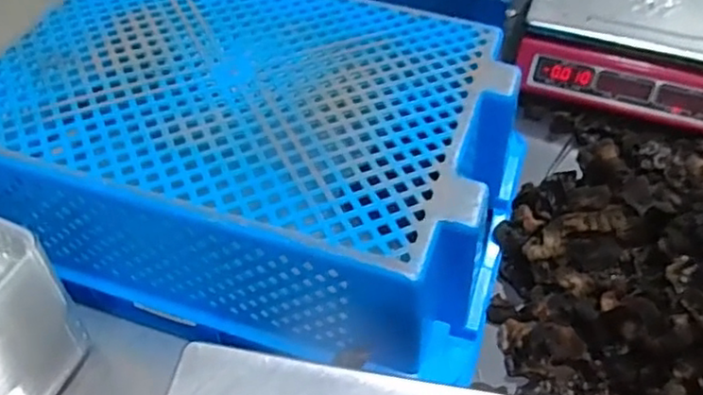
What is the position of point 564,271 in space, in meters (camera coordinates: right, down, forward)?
(0.220, 0.077, 0.661)

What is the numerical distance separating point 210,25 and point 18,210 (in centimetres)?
27.6

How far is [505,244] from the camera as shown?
694 millimetres

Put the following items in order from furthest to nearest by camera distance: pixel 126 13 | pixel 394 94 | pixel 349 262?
1. pixel 126 13
2. pixel 394 94
3. pixel 349 262

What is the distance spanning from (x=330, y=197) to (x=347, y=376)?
0.480ft

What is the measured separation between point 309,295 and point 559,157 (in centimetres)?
42.7

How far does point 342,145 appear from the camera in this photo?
57.1 cm

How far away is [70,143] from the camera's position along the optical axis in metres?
0.57

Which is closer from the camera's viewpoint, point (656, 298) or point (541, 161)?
point (656, 298)

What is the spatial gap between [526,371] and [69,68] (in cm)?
53.7

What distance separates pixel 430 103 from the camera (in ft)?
2.03

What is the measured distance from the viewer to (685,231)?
2.108ft

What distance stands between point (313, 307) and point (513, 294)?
0.779 ft

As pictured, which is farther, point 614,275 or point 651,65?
point 651,65

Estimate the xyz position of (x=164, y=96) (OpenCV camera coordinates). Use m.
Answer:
(-0.181, -0.097, 0.619)

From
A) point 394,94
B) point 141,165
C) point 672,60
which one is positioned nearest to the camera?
point 141,165

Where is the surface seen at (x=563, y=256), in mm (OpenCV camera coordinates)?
(219, 62, 661)

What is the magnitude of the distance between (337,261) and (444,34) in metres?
0.33

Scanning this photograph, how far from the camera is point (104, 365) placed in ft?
2.02

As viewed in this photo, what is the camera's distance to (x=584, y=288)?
0.65 m

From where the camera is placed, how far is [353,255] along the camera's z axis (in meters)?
0.49

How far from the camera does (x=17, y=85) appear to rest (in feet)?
2.04
